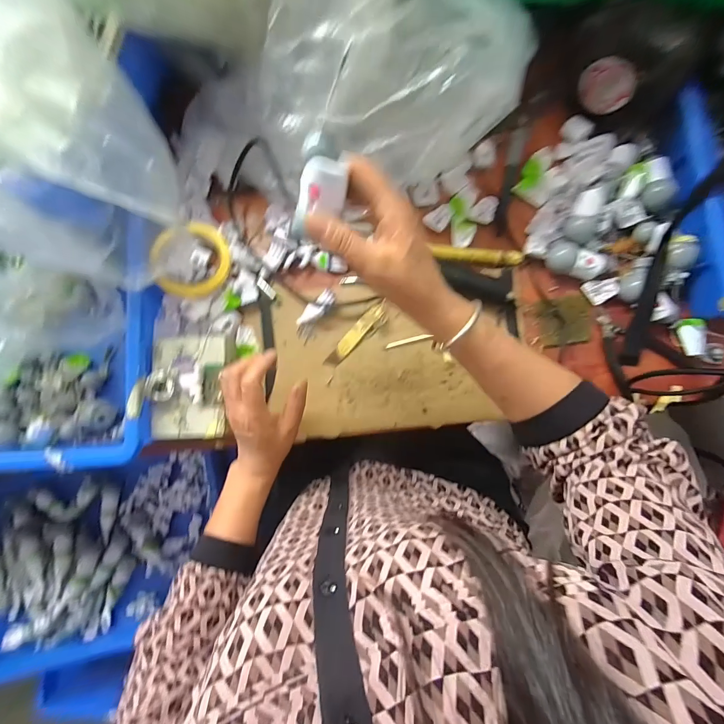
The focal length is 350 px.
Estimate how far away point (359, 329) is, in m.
0.453
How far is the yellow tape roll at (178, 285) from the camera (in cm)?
46.1
